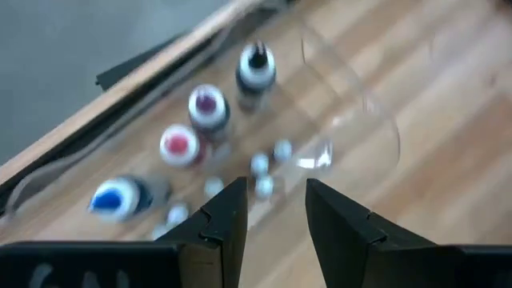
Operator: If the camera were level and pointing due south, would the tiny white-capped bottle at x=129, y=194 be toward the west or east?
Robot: east
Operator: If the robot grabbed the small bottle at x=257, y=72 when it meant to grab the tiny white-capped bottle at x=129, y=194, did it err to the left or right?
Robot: right
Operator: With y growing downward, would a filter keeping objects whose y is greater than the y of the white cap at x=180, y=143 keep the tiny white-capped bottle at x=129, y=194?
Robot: yes
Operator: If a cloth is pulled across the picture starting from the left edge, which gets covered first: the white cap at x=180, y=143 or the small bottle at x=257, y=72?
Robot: the white cap
